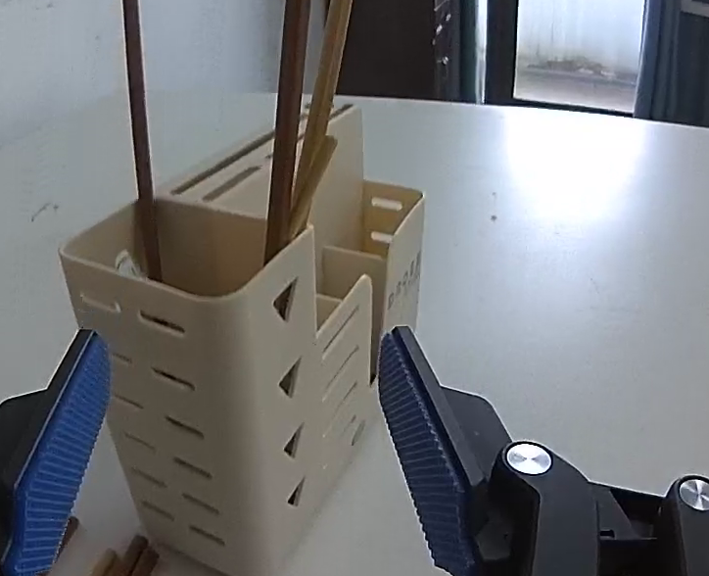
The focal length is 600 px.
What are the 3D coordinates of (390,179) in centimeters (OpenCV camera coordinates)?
(3.7, -10.9, 60.5)

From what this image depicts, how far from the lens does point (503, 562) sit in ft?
0.240

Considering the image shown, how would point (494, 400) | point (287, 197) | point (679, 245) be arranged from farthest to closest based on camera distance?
point (679, 245)
point (494, 400)
point (287, 197)

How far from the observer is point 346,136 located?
293mm

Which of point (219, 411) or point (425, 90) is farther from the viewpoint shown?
point (425, 90)

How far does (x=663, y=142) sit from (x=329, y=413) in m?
0.658

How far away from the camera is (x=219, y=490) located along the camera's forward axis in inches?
7.90

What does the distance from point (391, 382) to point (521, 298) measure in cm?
34.4

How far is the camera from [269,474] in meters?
0.204

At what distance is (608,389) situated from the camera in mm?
355

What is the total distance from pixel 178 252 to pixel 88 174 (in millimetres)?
498

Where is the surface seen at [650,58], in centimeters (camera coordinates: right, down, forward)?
(143.4, -99.9, 243.0)

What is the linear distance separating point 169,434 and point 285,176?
0.315ft

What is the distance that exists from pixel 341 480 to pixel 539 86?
295.8 cm

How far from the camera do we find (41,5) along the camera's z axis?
2.499 feet

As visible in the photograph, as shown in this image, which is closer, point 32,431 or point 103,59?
point 32,431

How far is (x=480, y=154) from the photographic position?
2.177ft

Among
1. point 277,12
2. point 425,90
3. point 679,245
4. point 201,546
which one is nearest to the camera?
point 201,546

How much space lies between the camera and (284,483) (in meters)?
0.219

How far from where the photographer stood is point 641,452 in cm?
31.1

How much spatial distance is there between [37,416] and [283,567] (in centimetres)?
20.8

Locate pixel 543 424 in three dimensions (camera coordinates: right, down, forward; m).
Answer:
(0.111, 0.081, 0.335)

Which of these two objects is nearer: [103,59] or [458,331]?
[458,331]
